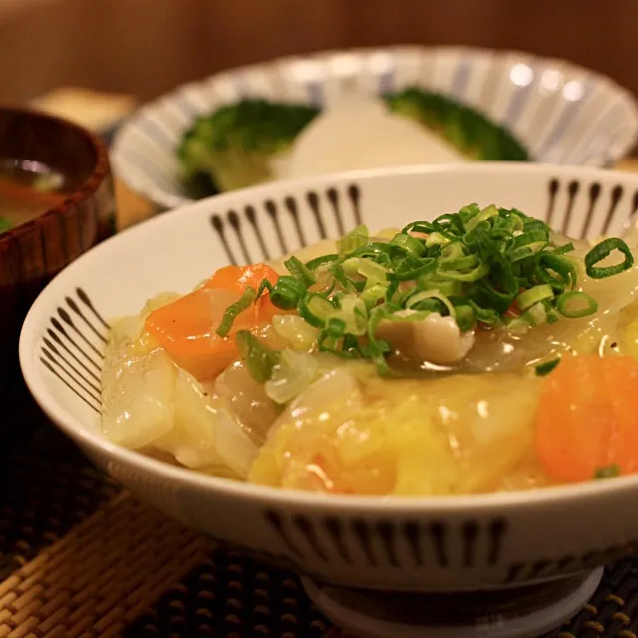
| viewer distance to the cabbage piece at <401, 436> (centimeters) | 24.5 |
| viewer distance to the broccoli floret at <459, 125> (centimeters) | 48.7 |
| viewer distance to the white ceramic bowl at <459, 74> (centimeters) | 54.9 |
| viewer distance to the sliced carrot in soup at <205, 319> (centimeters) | 28.8 |
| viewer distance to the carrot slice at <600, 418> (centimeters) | 24.7 |
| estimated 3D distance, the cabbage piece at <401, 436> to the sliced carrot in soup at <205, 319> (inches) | 2.3 |
